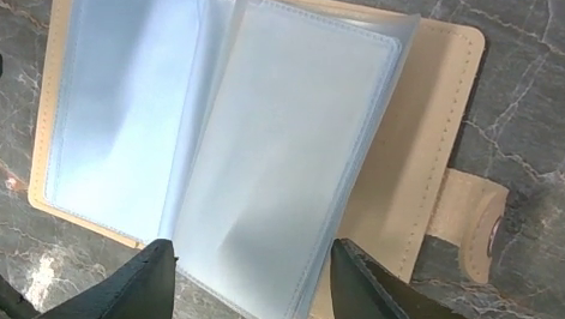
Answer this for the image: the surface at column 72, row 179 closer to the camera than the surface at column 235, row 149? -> Nope
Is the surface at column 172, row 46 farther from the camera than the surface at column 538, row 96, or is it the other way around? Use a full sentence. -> From the camera's viewpoint, the farther of the surface at column 172, row 46 and the surface at column 538, row 96 is the surface at column 172, row 46.
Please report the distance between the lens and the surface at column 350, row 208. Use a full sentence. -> From the viewpoint of this photo, the surface at column 350, row 208 is 17.2cm away.
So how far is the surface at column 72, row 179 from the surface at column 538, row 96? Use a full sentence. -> The 3D distance between the surface at column 72, row 179 and the surface at column 538, row 96 comes to 17.0cm.
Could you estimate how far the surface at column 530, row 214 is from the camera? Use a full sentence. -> The surface at column 530, row 214 lies at roughly 15.3cm from the camera.
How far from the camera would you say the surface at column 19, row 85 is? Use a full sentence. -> Measured from the camera, the surface at column 19, row 85 is 22.1cm away.
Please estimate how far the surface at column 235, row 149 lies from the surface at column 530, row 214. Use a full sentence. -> A straight line from the surface at column 235, row 149 to the surface at column 530, row 214 would be 9.3cm long.
